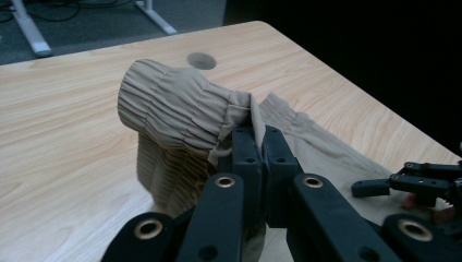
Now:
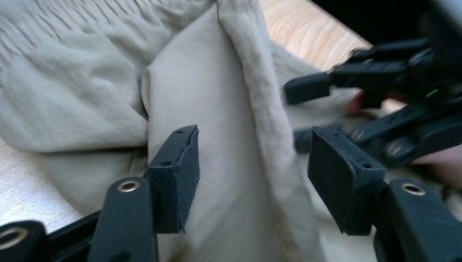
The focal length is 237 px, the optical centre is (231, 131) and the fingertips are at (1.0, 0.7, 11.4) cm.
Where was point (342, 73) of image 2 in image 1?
[398, 181]
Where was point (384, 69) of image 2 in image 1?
[433, 184]
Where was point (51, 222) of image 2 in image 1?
out of view
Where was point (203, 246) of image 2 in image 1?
out of view
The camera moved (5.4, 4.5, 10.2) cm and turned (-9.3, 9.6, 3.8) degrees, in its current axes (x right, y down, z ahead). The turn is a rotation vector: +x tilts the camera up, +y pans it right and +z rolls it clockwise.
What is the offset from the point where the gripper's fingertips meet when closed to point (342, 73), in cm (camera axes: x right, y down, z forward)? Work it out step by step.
Match in image 1: (398, 181)
Lens distortion: small
Without the rotation = (398, 181) rotated by (9.3, -9.6, -3.8) degrees = (344, 130)
Parallax in y = 130 - 73 = 57 px
Pixels from centre = 130 - 131 = -1 px
Depth = (focal length · move down - pixels from centre · move ahead) / parallax = (237 · 4.5 - (-1) · 10.2) / 57 = (1066.5 - (-10.2)) / 57 = 1076.7 / 57 = 18.9 cm
Right of the camera = (x - centre x) · depth / focal length = (342 - 231) · 18.9 / 237 = 8.9 cm
Down from the camera = (y - centre y) · depth / focal length = (73 - 131) · 18.9 / 237 = -4.6 cm
From the fingertips = (right, down, depth) - fingertips = (8.9, -4.6, 18.9) - (1.0, 0.7, 11.4) = (7.9, -5.3, 7.5) cm
Between the fingers? no
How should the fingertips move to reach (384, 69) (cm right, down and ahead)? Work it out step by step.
Match in image 1: (433, 184)
Lens distortion: small
Without the rotation = (433, 184) rotated by (9.3, -9.6, -3.8) degrees = (371, 130)
Parallax in y = 130 - 69 = 61 px
Pixels from centre = 130 - 131 = -1 px
Depth = (focal length · move down - pixels from centre · move ahead) / parallax = (237 · 4.5 - (-1) · 10.2) / 61 = (1066.5 - (-10.2)) / 61 = 1076.7 / 61 = 17.7 cm
Right of the camera = (x - centre x) · depth / focal length = (384 - 231) · 17.7 / 237 = 11.4 cm
Down from the camera = (y - centre y) · depth / focal length = (69 - 131) · 17.7 / 237 = -4.6 cm
From the fingertips = (right, down, depth) - fingertips = (11.4, -4.6, 17.7) - (1.0, 0.7, 11.4) = (10.4, -5.3, 6.3) cm
Between the fingers? no
